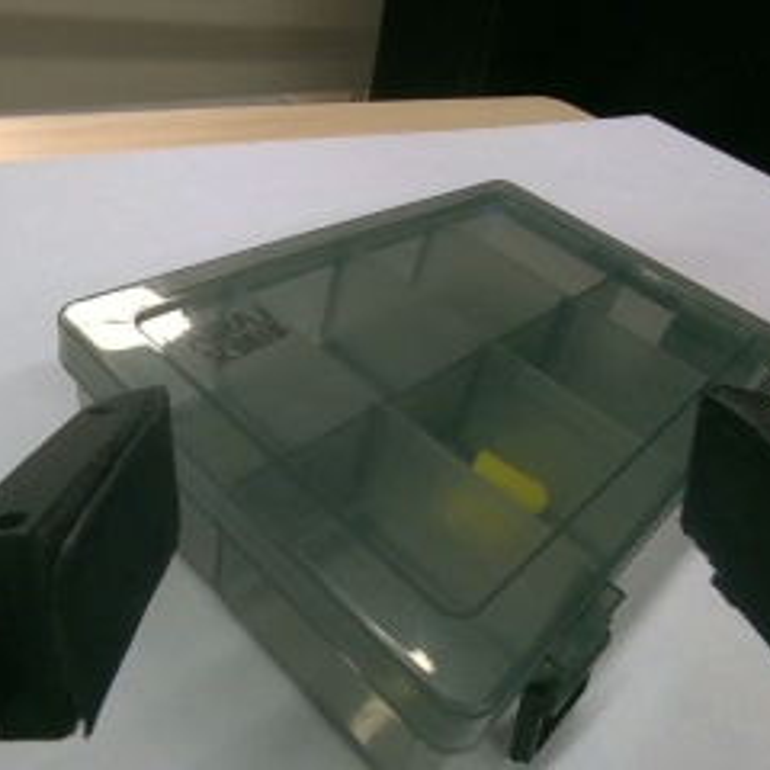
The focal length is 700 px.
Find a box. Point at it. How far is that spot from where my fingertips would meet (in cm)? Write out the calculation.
Where the fingertips would meet: pixel (422, 431), depth ≈ 11.4 cm
Box: pixel (434, 367), depth ≈ 19.4 cm
Ahead = object depth − fingertip depth = 19.4 − 11.4 = 8.0 cm
Right of the fingertips ≈ 1.0 cm
Down from the fingertips ≈ -1.2 cm
Distance = √(ahead² + right² + down²) = √(8.0² + 1.0² + (-1.2)²) = 8.2 cm
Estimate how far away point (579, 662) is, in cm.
14.1
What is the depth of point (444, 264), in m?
0.24
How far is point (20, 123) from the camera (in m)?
0.40
